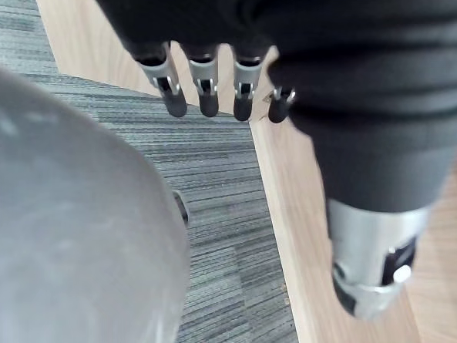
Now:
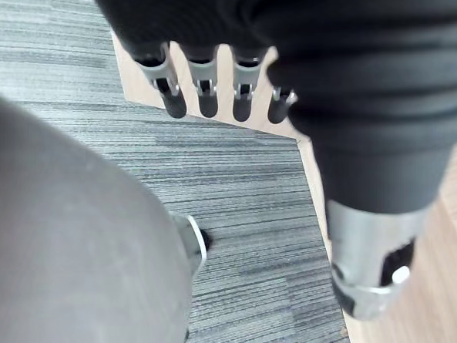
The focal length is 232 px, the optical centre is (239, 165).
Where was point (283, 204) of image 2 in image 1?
[235, 181]
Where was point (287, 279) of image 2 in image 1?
[235, 247]
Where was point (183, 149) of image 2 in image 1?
[131, 126]
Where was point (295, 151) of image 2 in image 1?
[247, 129]
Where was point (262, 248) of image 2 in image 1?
[213, 222]
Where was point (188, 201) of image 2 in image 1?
hidden
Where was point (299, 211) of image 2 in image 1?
[249, 186]
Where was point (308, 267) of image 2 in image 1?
[255, 236]
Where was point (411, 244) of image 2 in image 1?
on the gripper
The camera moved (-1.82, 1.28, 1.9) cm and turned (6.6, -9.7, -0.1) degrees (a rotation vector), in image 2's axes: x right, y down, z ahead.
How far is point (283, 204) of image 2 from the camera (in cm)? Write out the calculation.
Match in image 1: (235, 181)
Lens distortion: small
With the camera's turn undone = (235, 181) rotated by (-6.6, 9.7, 0.1) degrees = (275, 209)
Parallax in x = 275 - 283 = -8 px, too small to triangulate
Estimated depth ≈ 53.7 cm
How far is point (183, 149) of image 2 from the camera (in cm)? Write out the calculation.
Match in image 1: (131, 126)
Lens distortion: small
With the camera's turn undone = (131, 126) rotated by (-6.6, 9.7, 0.1) degrees = (177, 154)
Parallax in x = 177 - 183 = -6 px, too small to triangulate
Estimated depth ≈ 51.3 cm
